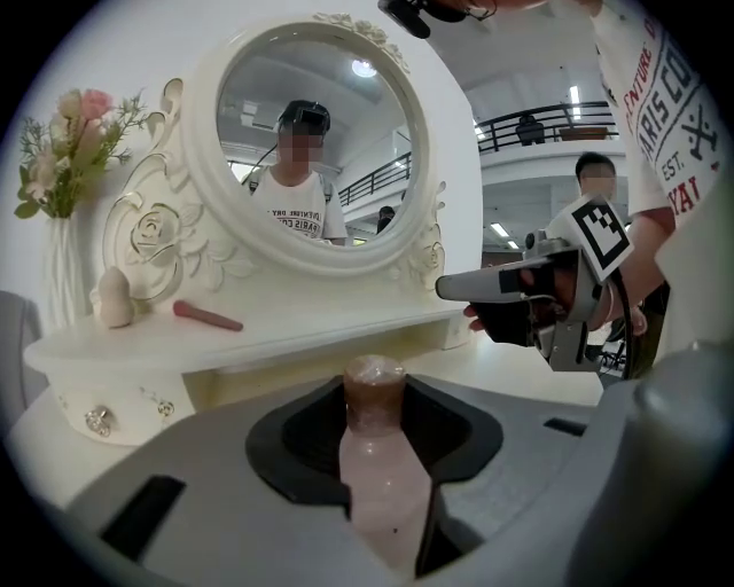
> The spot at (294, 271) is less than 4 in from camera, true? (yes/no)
No
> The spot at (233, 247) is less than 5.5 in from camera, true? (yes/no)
No
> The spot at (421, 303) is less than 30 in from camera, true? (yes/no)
Yes
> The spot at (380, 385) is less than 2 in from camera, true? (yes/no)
No
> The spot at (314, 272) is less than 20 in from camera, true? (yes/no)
Yes
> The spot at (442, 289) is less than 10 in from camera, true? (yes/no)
Yes
